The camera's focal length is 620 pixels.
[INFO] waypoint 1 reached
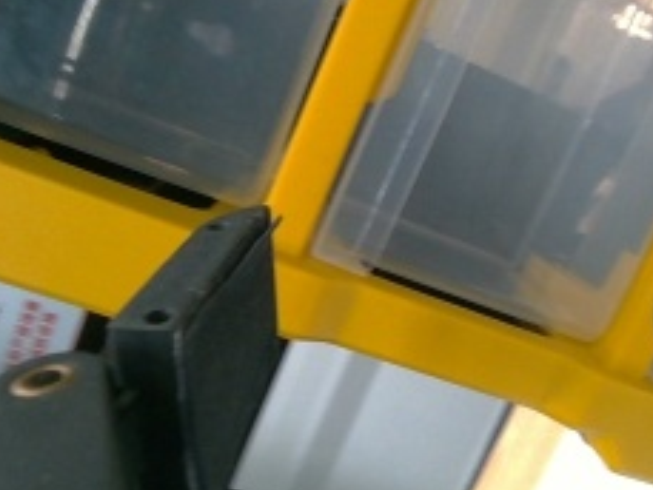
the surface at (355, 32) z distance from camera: 0.13 m
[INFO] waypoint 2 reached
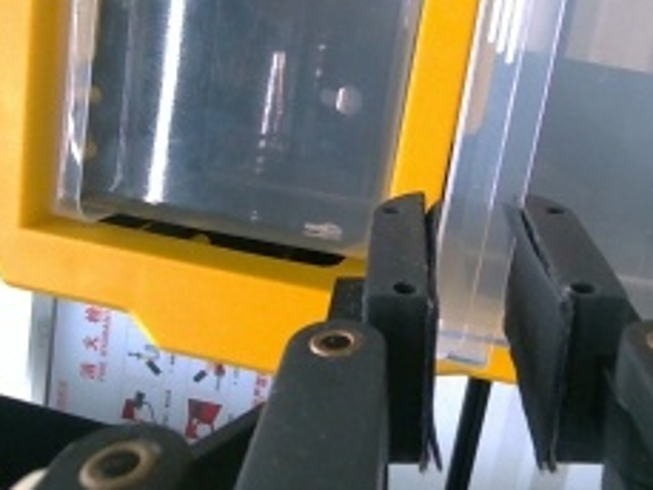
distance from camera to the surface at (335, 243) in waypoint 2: 0.15 m
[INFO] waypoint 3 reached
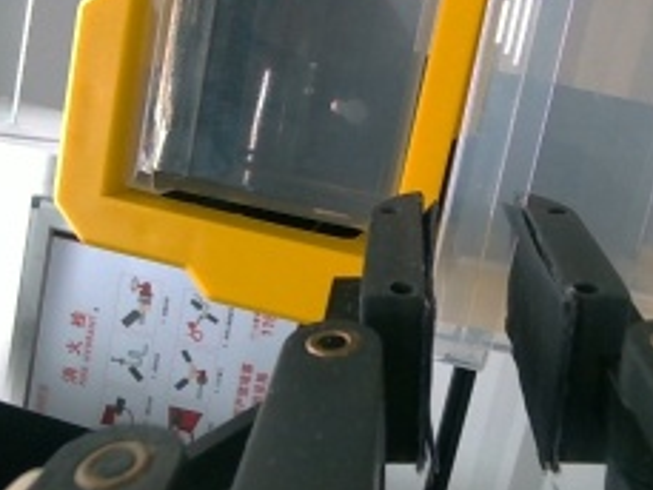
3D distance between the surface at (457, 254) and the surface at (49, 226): 1.61 m
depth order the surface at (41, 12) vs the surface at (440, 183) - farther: The surface at (41, 12)
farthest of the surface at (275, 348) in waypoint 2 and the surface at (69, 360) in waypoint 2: The surface at (69, 360) in waypoint 2
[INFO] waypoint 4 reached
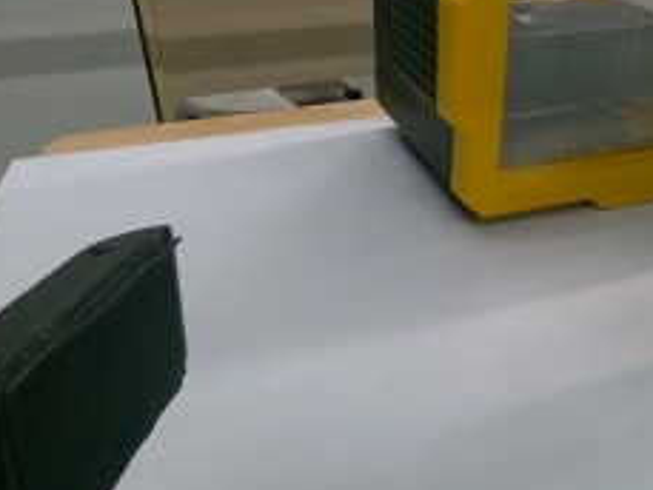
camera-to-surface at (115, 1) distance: 1.27 m
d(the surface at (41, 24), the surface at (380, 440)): 1.30 m
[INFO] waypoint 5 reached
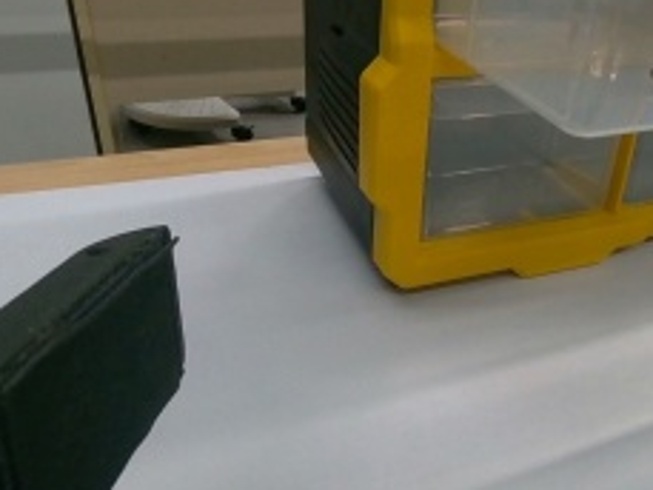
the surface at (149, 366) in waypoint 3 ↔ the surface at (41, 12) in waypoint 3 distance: 0.96 m
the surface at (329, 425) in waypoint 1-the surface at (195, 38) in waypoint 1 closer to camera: The surface at (195, 38) in waypoint 1
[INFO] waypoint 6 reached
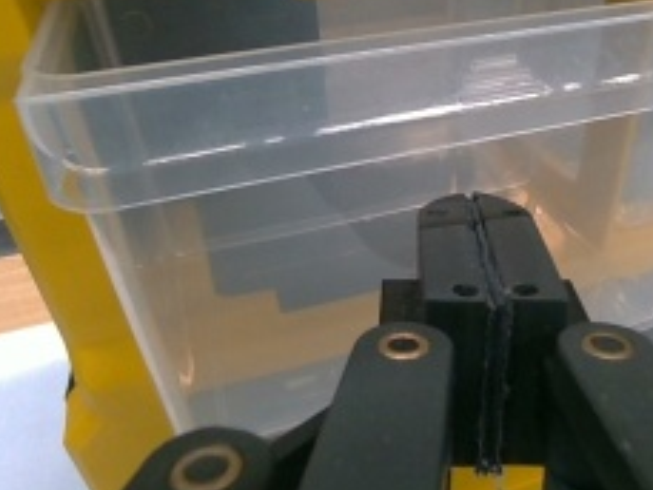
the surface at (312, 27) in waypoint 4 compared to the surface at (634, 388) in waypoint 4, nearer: The surface at (634, 388) in waypoint 4
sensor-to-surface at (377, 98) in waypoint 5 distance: 0.24 m
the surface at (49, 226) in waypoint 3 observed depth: 1.57 m
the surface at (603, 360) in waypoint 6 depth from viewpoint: 0.07 m
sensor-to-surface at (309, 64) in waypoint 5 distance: 0.36 m
